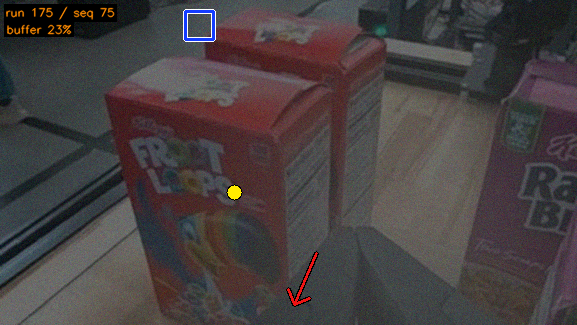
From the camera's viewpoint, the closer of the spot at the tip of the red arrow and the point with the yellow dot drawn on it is the spot at the tip of the red arrow.
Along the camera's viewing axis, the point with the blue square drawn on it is 359 centimeters out.
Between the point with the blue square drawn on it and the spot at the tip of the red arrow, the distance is 372 centimeters.
